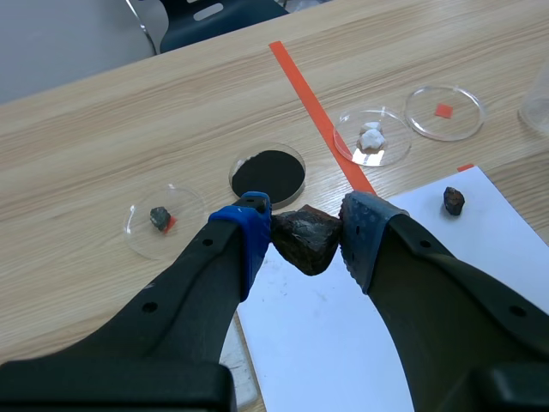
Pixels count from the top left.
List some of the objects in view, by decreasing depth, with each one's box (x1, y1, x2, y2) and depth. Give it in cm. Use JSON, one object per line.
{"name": "dark blue chair", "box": [160, 0, 287, 52], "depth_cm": 104.5}
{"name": "clear petri dish", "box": [404, 86, 486, 142], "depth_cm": 41.2}
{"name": "clear petri dish", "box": [334, 106, 411, 167], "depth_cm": 40.5}
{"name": "white rock", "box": [360, 122, 382, 134], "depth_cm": 39.9}
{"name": "clear petri dish", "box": [228, 142, 306, 209], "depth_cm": 38.9}
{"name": "white rock", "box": [358, 129, 385, 151], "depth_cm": 38.7}
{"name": "orange tape strip", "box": [269, 41, 375, 193], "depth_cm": 38.2}
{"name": "clear petri dish", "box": [124, 184, 207, 260], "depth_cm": 36.5}
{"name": "white paper sheet", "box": [238, 167, 549, 412], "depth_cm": 29.3}

